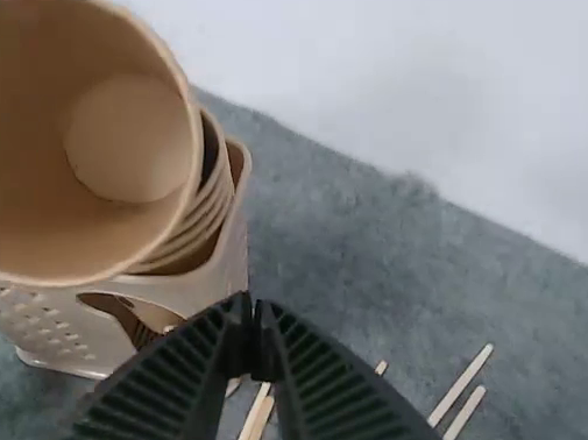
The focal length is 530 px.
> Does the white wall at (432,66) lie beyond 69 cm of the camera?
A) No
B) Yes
A)
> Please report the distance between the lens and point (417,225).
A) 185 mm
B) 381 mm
B)
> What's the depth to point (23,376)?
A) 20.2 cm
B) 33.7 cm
B)
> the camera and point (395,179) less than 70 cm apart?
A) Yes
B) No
A)
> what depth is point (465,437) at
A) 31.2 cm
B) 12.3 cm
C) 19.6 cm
A)
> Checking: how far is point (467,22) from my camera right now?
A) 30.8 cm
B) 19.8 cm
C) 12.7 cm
A)
